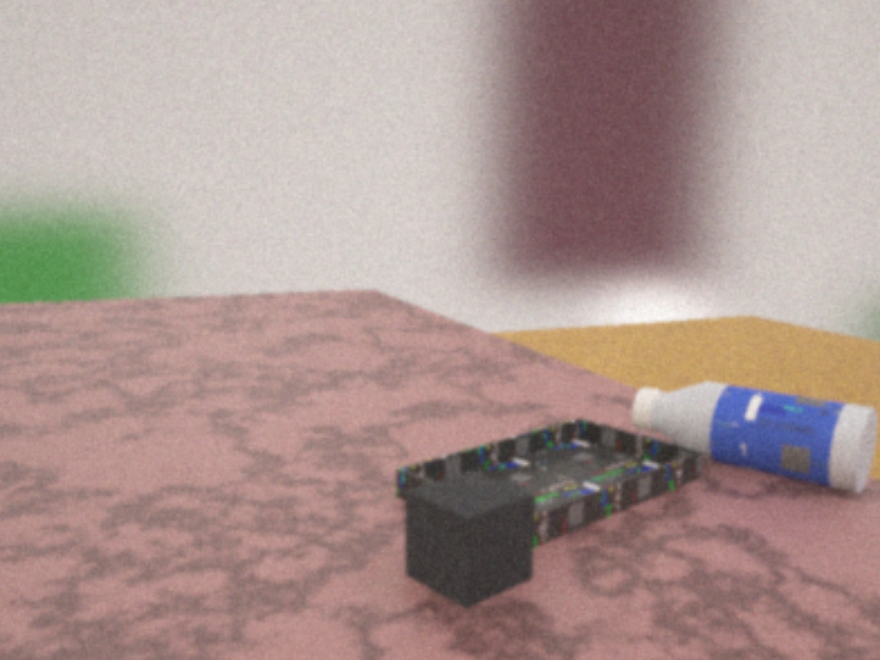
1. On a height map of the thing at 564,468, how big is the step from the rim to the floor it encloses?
1.6 cm
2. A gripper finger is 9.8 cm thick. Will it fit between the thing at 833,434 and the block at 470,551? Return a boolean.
true
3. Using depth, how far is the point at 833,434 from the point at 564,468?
16.4 cm
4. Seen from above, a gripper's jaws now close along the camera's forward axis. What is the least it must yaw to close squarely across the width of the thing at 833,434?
39 degrees
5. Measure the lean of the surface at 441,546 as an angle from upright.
0 degrees
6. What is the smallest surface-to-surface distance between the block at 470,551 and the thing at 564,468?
1.6 cm
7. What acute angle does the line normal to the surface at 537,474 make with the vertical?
0 degrees
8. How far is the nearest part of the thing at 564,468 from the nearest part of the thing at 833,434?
1.4 cm
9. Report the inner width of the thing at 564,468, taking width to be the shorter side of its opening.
9.6 cm
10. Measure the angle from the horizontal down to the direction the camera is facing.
10 degrees
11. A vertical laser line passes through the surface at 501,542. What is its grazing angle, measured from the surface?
0 degrees
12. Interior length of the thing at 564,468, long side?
16.2 cm
